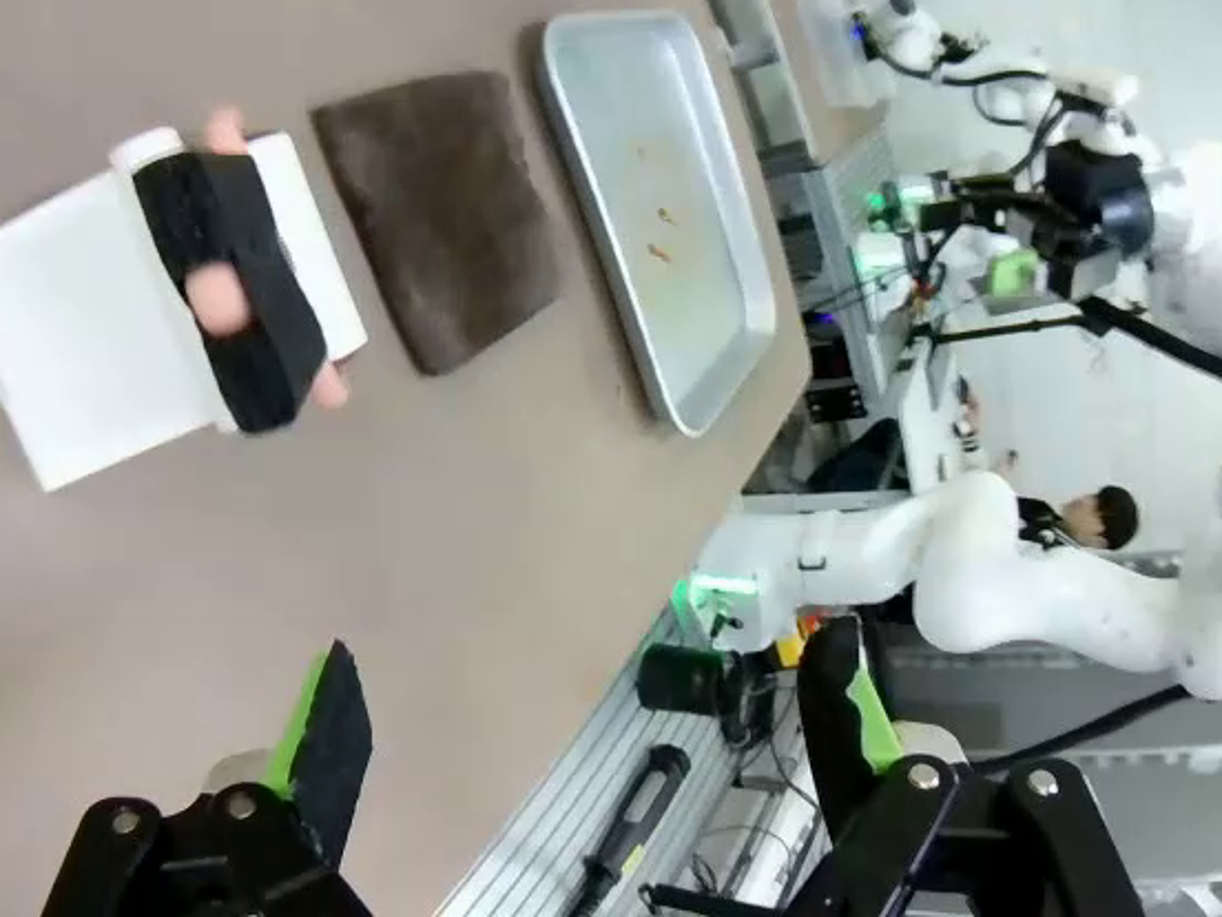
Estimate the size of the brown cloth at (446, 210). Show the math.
Physical size ≈ 16.8 cm
Edge pixels: (405, 85), (491, 343)
Size in the image = sqrt((491 - 405)^2 + (343 - 85)^2) = 272 px
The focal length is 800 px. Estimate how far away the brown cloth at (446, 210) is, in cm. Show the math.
Depth = focal length * physical size / size in the image = 800 * 16.8 / 272 = 49.4 cm
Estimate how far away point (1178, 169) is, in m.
0.428
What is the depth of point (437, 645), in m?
0.450
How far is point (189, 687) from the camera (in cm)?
32.8
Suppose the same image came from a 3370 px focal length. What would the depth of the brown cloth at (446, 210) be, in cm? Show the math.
Depth = focal length * physical size / size in the image = 3370 * 16.8 / 272 = 208.1 cm
